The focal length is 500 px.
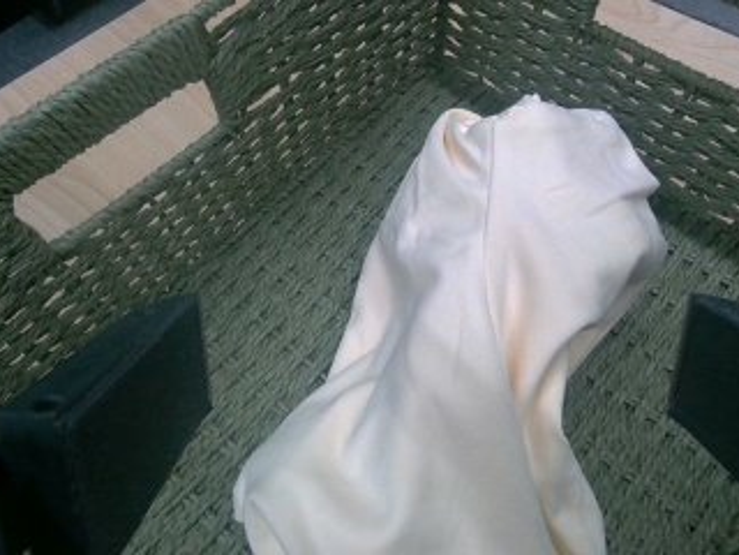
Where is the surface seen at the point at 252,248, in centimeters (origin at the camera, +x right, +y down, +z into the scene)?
(-5.9, -1.5, 25.9)

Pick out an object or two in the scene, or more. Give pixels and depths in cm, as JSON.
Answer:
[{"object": "cloth", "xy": [493, 348], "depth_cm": 14.5}]

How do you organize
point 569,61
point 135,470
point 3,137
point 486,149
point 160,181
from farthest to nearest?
point 569,61 > point 160,181 > point 486,149 > point 3,137 > point 135,470

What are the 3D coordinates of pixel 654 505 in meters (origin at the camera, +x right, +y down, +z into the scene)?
(0.111, 0.089, 0.189)

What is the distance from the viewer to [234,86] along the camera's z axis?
196 millimetres

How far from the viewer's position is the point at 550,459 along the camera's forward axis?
14.2 centimetres

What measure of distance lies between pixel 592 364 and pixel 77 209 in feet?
0.921

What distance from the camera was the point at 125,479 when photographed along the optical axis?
6.9cm

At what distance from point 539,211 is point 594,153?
0.039 metres

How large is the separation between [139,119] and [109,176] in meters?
0.045

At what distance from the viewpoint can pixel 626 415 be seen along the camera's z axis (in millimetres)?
206

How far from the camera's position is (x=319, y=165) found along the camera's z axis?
0.280 metres

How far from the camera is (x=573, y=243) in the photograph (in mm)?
159

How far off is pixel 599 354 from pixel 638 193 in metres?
0.076

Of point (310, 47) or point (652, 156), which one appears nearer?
point (310, 47)

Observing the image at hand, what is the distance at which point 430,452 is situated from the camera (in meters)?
0.139

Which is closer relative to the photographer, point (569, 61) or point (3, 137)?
point (3, 137)

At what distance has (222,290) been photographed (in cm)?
24.9
